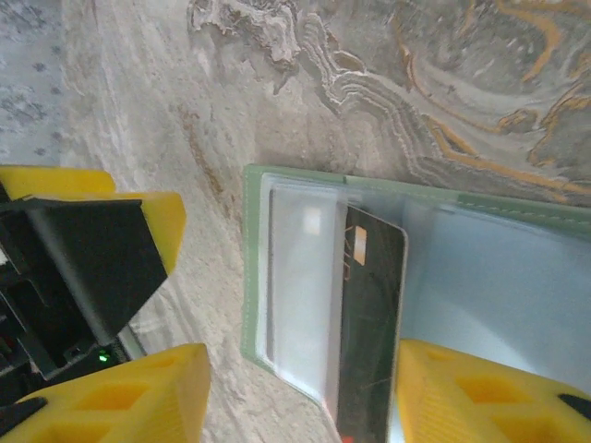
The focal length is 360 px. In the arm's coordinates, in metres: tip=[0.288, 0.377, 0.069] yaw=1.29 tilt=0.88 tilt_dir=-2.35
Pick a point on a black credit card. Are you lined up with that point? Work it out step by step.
Black credit card: pixel (370, 323)
Spot straight below the gripper: (383, 322)
Offset right in the picture ≈ -0.006 m
Offset up in the picture ≈ -0.002 m
Picture right, in the arm's axes = (cos(yaw), sin(yaw)) = (cos(1.29), sin(1.29)) = (0.277, 0.961)
Picture up, in the arm's axes = (-sin(yaw), cos(yaw)) = (-0.961, 0.277)
Move = offset right · picture right + offset up · picture up = -0.006 · (0.277, 0.961) + (-0.002) · (-0.961, 0.277) = (0.000, -0.006) m
New position = tip + move = (0.288, 0.377) + (0.000, -0.006) = (0.288, 0.371) m
Length of the move = √(0.000² + (-0.006)²) = 0.006 m
Lined up (within 0.02 m)? 0.006 < 0.02, so yes
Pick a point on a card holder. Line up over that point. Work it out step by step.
Card holder: pixel (254, 278)
Spot straight below the gripper: (383, 322)
Offset right in the picture ≈ -0.089 m
Offset up in the picture ≈ -0.001 m
Picture right, in the arm's axes = (cos(yaw), sin(yaw)) = (cos(1.29), sin(1.29)) = (0.277, 0.961)
Picture up, in the arm's axes = (-sin(yaw), cos(yaw)) = (-0.961, 0.277)
Move = offset right · picture right + offset up · picture up = -0.089 · (0.277, 0.961) + (-0.001) · (-0.961, 0.277) = (-0.024, -0.086) m
New position = tip + move = (0.288, 0.377) + (-0.024, -0.086) = (0.264, 0.291) m
Length of the move = √((-0.024)² + (-0.086)²) = 0.089 m
Lined up already (within 0.02 m)? 0.089 ≥ 0.02, so no
